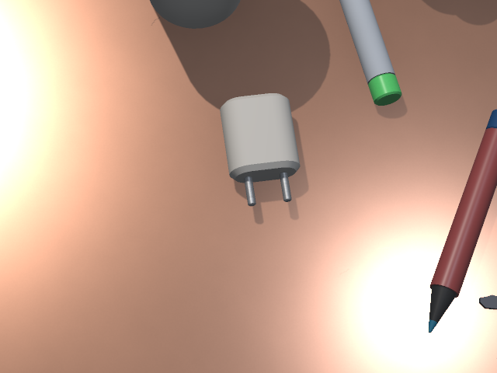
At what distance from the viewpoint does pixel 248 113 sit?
629 mm

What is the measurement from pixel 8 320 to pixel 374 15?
0.26 metres

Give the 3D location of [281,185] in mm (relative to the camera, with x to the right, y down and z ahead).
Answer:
(17, -1, 627)

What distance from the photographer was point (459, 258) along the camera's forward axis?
24.14 inches

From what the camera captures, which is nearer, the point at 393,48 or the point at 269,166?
the point at 269,166

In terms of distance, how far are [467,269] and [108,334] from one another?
188 mm

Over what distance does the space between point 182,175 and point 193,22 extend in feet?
0.29

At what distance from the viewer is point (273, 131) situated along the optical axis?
0.63m

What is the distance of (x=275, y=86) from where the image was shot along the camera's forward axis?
66.0 centimetres

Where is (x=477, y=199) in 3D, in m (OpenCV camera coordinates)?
(0.120, 0.007, 0.625)

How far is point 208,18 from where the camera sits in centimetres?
65.7

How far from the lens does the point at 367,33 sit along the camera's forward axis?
65.6 centimetres

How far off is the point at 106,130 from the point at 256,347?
0.14m

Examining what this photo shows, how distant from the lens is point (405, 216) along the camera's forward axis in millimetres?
636

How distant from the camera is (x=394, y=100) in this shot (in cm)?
65.4

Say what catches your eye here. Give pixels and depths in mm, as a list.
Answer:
- charger [260, 141]: 623 mm
